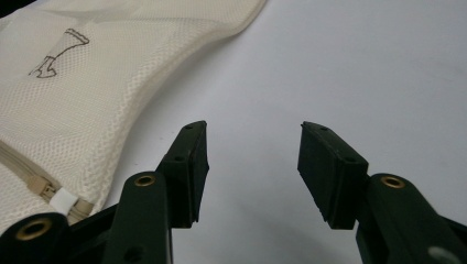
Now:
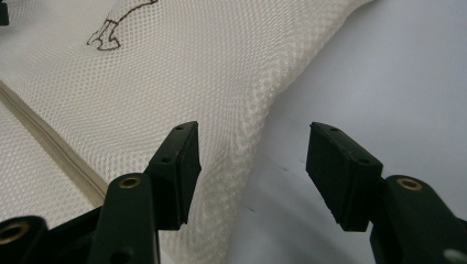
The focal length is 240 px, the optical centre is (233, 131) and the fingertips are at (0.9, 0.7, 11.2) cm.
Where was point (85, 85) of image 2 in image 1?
[23, 102]
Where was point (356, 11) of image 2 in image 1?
[220, 42]
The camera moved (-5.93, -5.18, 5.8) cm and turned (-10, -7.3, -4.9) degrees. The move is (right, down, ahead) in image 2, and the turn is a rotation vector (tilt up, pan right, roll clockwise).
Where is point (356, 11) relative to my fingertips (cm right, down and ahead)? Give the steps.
In image 1: (220, 42)
Lens distortion: small
With the camera's turn undone = (220, 42) rotated by (10, 7.3, 4.9) degrees = (261, -9)
Parallax in x = 261 - 356 = -95 px
Pixels from centre = 261 - 233 = 28 px
Depth = (focal length · move right - pixels from centre · move ahead) / parallax = (240 · (-5.93) - 28 · 5.8) / (-95) = (-1423.2 - 162.4) / (-95) = -1585.6 / (-95) = 16.7 cm
Right of the camera = (x - centre x) · depth / focal length = (356 - 233) · 16.7 / 240 = 8.6 cm
Down from the camera = (y - centre y) · depth / focal length = (11 - 131) · 16.7 / 240 = -8.3 cm
From the fingertips = (right, down, depth) - fingertips = (8.6, -8.3, 16.7) - (0.9, 0.7, 11.2) = (7.7, -9.0, 5.5) cm
Is that point where the fingertips would close? no
